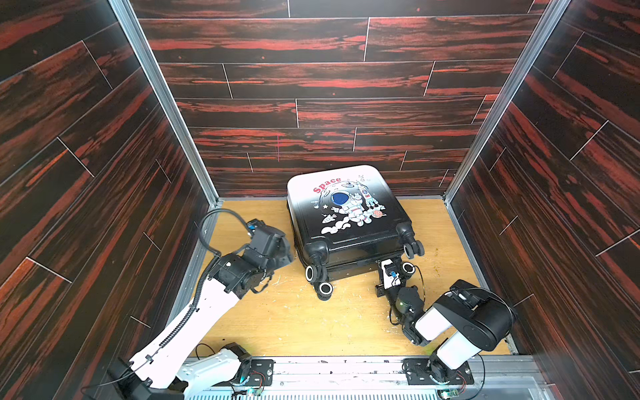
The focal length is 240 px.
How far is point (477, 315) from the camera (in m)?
0.479
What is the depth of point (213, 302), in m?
0.443
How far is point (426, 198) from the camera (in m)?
1.235
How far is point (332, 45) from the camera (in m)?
0.739
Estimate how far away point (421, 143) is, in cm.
100.9
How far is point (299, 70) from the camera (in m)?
0.794
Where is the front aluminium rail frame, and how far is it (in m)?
(294, 378), 0.747 m
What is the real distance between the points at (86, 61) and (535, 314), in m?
1.409
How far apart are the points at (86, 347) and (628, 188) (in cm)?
127.4
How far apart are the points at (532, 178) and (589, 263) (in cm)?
28.8
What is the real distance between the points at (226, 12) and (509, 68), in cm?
89.9
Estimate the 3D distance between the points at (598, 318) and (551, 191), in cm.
33.8
